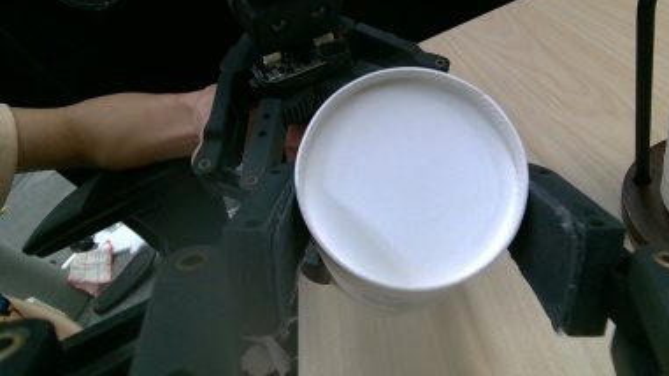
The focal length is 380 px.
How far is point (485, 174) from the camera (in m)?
0.086
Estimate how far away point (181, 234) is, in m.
0.430
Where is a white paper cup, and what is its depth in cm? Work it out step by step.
Pixel: (411, 164)
Endpoints: (361, 78), (463, 282)
Span in pixels = sqrt((463 - 361)^2 + (282 - 78)^2) = 228 px
Actual span: about 5.0 cm
Depth = focal length * actual span / span in pixels = 380 * 5.0 / 228 = 8.3 cm
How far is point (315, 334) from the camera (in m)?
0.238
